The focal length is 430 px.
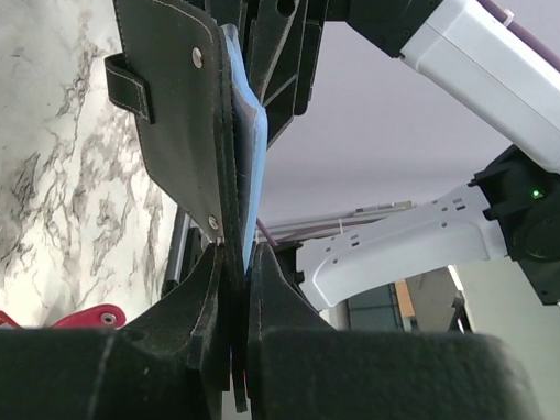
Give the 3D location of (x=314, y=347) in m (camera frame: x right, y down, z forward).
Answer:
(0.003, 0.010, 0.033)

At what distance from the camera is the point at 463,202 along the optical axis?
40.6 cm

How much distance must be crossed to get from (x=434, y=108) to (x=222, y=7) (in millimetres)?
549

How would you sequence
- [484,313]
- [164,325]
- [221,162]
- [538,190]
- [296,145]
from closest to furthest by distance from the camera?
[164,325] < [221,162] < [538,190] < [296,145] < [484,313]

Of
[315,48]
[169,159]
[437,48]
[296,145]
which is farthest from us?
[296,145]

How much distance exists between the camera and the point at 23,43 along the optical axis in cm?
28.0

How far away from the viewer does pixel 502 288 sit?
2.84 meters

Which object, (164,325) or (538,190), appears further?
(538,190)

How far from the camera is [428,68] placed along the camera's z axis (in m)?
0.30

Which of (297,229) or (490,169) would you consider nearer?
(490,169)

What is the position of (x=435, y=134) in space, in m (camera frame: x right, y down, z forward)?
(0.250, -0.122, 0.703)

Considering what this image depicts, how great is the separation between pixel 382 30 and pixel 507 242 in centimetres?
22.7

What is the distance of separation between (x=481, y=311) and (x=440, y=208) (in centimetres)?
273.7

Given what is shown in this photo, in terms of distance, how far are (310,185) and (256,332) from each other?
723 mm

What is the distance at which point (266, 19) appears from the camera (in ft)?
0.60

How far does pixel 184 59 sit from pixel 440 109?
2.070 ft

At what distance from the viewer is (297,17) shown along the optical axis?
205 mm

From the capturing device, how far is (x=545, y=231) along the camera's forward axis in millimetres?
365

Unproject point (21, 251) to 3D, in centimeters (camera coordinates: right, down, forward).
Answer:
(-15.8, 2.5, 25.6)

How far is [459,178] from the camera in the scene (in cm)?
79.0

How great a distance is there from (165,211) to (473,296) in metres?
2.80

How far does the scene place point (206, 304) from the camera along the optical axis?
9.1 cm

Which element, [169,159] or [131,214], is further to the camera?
[131,214]
